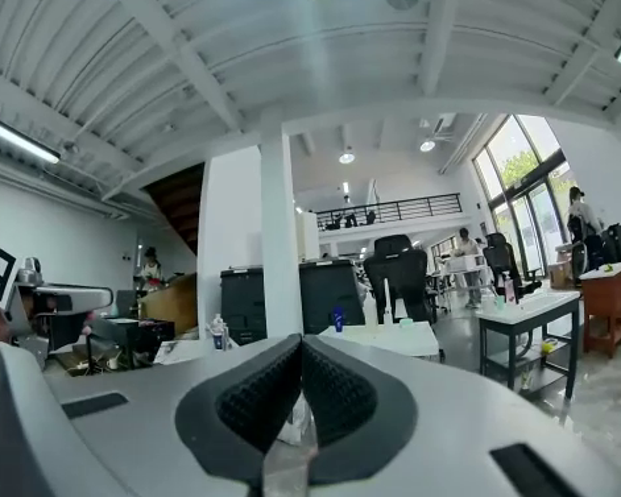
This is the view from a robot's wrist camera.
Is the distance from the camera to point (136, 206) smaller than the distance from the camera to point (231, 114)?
Nope.
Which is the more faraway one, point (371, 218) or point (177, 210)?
Point (371, 218).
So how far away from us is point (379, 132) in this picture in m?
Around 6.52 metres.
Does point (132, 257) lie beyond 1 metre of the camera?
Yep.
